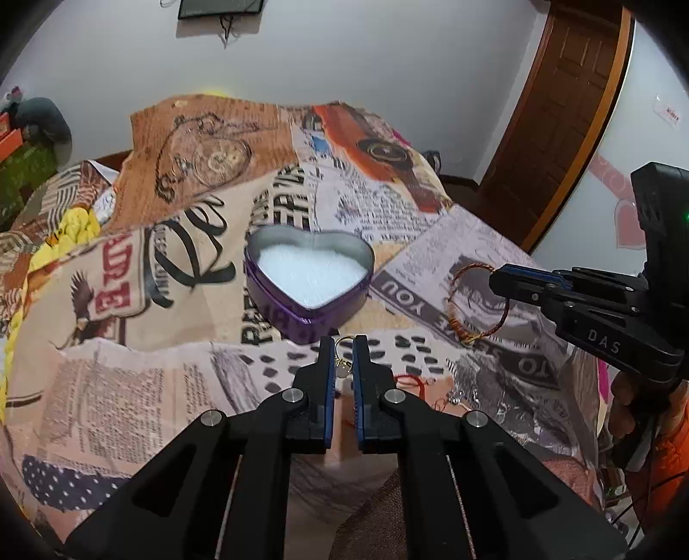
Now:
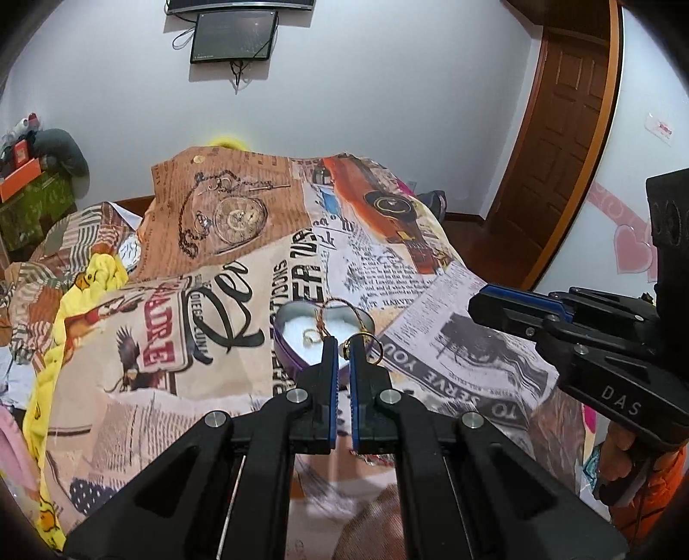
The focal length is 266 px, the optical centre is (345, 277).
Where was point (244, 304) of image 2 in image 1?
[216, 238]
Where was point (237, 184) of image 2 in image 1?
[220, 126]
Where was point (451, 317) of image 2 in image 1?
[460, 258]
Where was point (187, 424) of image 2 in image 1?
[133, 383]
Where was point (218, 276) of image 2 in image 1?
[189, 209]
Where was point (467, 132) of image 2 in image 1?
[465, 95]
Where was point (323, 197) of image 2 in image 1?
[312, 140]
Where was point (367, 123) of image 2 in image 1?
[362, 79]
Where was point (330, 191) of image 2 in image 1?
[320, 136]
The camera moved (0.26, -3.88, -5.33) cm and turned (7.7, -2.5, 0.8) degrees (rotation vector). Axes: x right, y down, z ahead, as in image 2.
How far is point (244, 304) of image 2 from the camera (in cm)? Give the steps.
Same point in image 1: (216, 238)
Lens distortion: too large to triangulate
Depth by eye ≈ 32.3 cm
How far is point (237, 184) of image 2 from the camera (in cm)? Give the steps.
Same point in image 1: (220, 126)
Lens distortion: too large to triangulate
Depth by eye ≈ 57.7 cm
